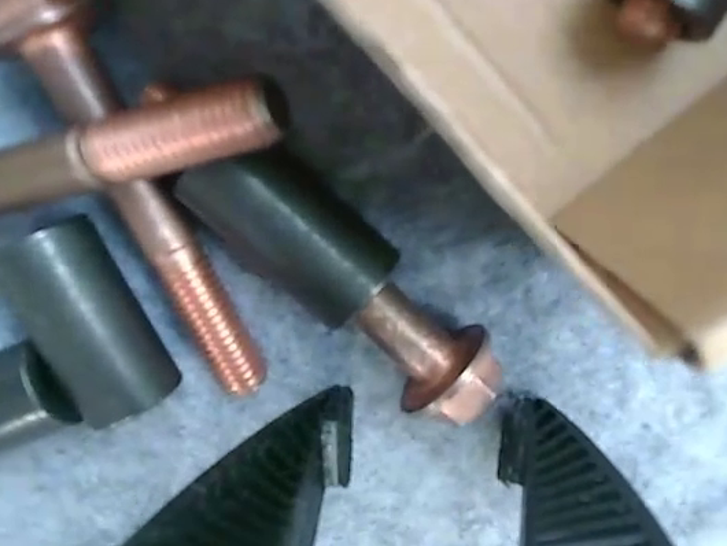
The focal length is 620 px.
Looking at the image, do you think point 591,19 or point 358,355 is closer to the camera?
point 591,19

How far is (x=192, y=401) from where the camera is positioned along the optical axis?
12.0cm

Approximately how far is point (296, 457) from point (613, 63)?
0.264ft

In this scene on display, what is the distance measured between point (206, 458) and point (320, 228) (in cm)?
5.6

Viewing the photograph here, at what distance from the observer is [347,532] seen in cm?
12.7

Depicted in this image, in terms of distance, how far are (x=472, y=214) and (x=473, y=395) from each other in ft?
0.102

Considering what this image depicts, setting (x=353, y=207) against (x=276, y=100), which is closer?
(x=276, y=100)

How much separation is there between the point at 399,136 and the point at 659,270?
0.049m

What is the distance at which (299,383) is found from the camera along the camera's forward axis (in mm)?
117

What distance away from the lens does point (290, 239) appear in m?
0.096

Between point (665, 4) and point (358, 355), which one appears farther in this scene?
point (358, 355)

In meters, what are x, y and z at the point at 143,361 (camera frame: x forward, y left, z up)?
(0.105, 0.036, -0.015)

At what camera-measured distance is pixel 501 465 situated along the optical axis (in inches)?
4.50

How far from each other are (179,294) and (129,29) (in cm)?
4.3

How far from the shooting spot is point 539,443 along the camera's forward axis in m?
0.101

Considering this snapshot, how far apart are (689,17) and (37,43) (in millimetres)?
90

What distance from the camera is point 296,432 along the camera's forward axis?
10.6 centimetres

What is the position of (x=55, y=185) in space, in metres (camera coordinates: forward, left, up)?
(0.091, 0.044, 0.012)

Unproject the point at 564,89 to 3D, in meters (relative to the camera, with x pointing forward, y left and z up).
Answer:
(0.098, -0.032, 0.029)

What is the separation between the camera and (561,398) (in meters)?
0.116

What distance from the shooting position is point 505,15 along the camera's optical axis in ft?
0.311
